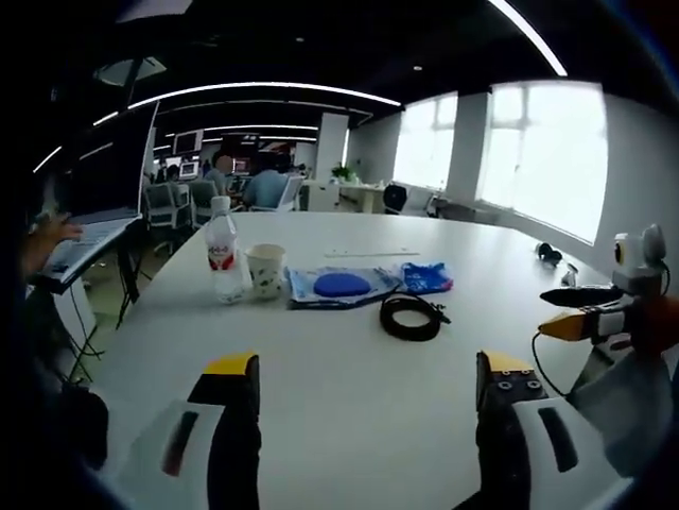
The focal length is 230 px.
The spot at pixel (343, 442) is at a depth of 0.16 m.
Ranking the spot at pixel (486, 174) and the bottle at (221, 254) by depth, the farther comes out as the spot at pixel (486, 174).
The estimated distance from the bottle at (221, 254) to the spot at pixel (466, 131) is 3.53 m.
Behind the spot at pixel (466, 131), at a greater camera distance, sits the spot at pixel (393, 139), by 1.85 m.
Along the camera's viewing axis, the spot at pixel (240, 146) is 2.71 m out.
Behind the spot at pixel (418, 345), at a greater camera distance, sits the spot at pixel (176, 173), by 1.95 m.
